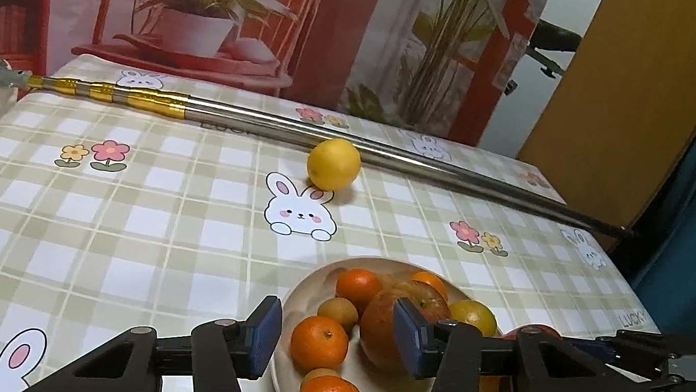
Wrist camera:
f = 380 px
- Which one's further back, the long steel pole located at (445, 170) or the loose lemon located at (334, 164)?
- the long steel pole
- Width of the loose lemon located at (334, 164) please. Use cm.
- 5.9 cm
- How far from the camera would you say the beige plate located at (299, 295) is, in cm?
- 26.3 cm
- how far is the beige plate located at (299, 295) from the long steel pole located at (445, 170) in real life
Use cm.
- 32.0 cm
